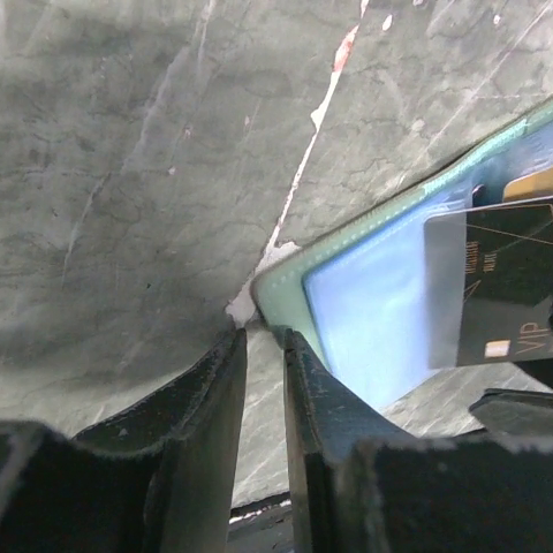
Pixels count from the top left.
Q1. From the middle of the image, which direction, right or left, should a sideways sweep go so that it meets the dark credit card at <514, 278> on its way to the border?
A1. Right

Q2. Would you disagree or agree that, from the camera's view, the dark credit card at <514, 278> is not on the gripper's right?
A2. Disagree

